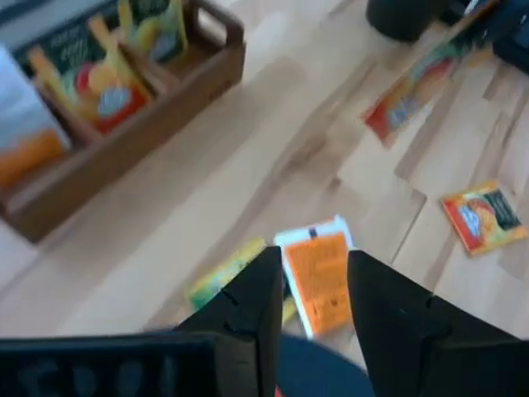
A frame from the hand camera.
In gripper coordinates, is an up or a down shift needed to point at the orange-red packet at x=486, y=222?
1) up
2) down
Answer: 2
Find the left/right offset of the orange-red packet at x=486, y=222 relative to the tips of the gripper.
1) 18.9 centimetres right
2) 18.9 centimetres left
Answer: 1
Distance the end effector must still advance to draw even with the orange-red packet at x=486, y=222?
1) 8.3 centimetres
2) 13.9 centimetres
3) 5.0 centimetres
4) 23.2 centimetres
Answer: 4
